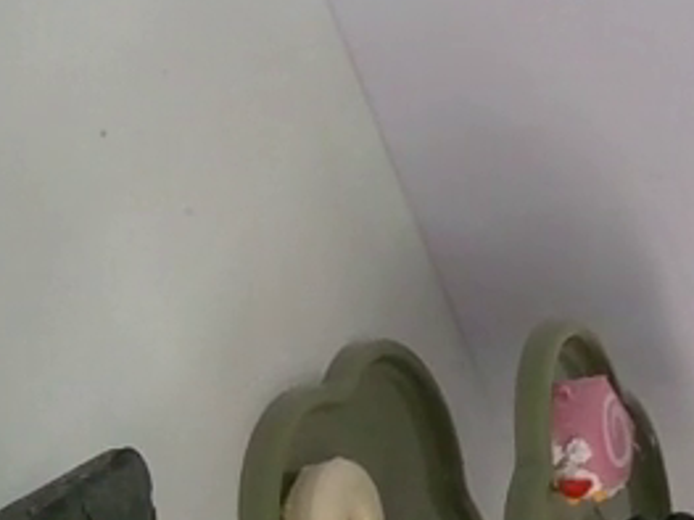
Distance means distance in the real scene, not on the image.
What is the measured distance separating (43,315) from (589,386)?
25.9cm

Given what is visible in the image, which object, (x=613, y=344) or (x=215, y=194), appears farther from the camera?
(x=613, y=344)

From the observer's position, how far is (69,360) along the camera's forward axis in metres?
0.479

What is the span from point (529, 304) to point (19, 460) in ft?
1.521

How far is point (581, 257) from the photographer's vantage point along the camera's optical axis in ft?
2.604

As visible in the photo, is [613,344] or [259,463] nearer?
[259,463]

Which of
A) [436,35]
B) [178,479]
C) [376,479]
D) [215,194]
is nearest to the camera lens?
[178,479]

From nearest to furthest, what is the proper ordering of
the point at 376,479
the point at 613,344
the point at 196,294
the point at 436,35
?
1. the point at 196,294
2. the point at 376,479
3. the point at 436,35
4. the point at 613,344

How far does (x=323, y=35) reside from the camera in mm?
764

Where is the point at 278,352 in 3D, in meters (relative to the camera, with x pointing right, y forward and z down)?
(-0.035, 0.623, 0.051)

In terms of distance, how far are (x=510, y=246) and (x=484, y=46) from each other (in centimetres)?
14.5

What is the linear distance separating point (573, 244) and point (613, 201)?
43 millimetres

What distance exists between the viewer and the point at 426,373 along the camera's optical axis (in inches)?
29.14

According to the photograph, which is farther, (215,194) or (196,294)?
(215,194)

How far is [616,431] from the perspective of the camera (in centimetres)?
55.9

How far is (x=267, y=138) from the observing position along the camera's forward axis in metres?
0.667

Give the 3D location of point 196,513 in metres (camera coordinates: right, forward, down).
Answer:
(-0.067, 0.524, 0.116)

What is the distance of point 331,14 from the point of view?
78.1cm

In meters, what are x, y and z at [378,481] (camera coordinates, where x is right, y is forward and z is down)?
(0.020, 0.664, 0.131)

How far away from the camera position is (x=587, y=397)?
21.75 inches

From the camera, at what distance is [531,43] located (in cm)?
74.1

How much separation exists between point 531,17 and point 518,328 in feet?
0.760

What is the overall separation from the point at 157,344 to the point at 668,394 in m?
0.436
